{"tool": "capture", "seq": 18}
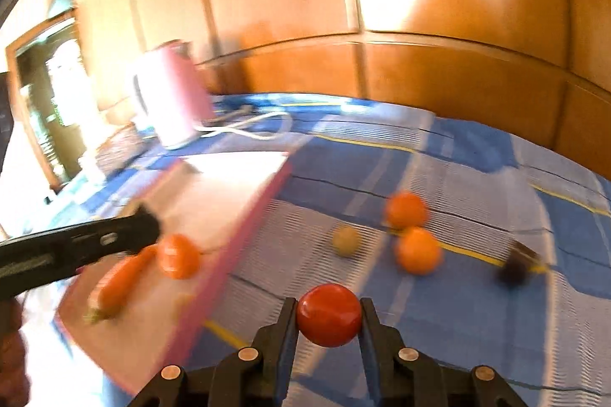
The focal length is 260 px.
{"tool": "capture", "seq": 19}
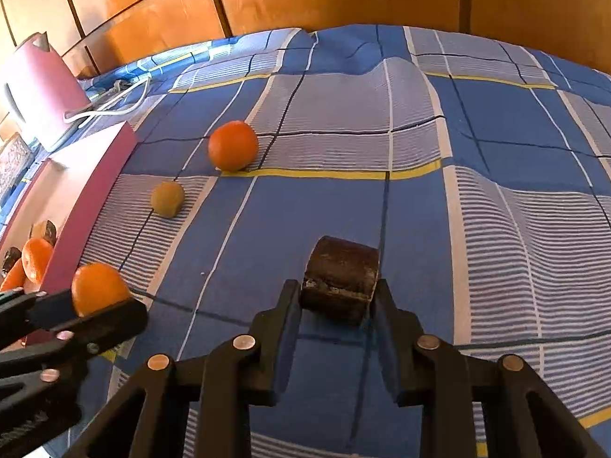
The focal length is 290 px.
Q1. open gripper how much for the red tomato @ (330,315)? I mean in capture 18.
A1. 3 cm

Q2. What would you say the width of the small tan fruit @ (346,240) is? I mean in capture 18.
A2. 3 cm

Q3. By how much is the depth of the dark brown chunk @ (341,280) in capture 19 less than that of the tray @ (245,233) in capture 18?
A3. 12 cm

